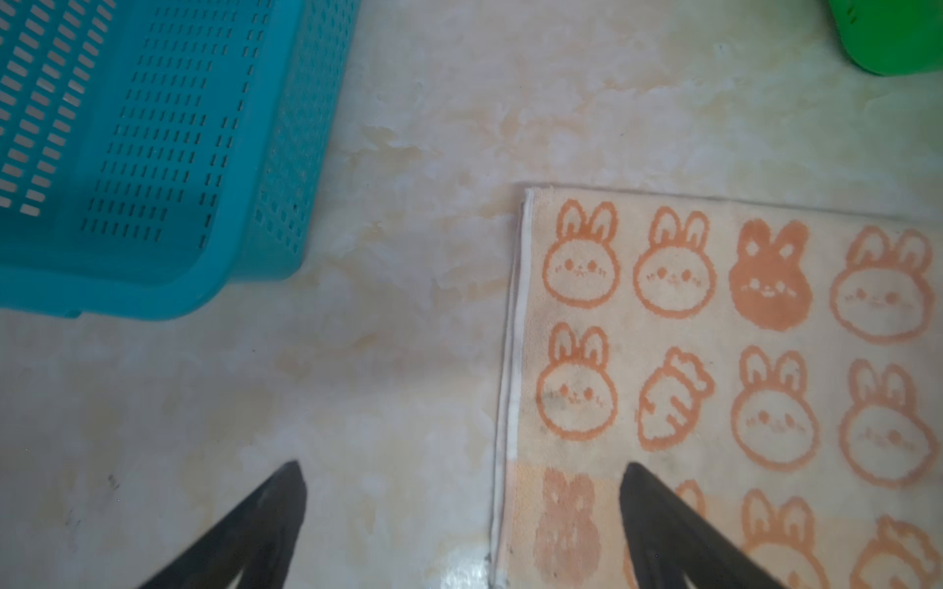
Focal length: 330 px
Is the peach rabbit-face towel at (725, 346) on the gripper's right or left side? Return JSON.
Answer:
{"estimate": "right"}
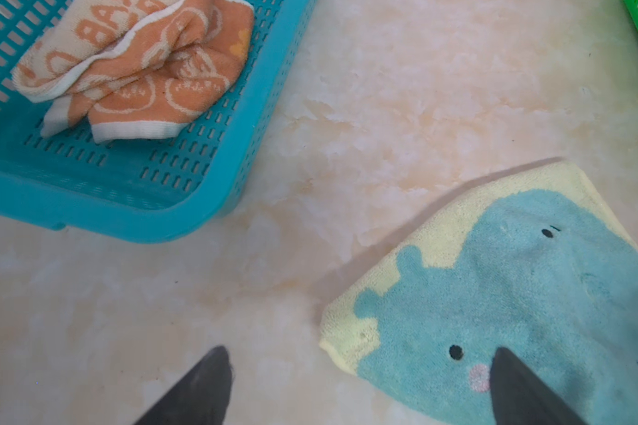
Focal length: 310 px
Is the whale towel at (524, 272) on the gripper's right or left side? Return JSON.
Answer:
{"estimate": "right"}
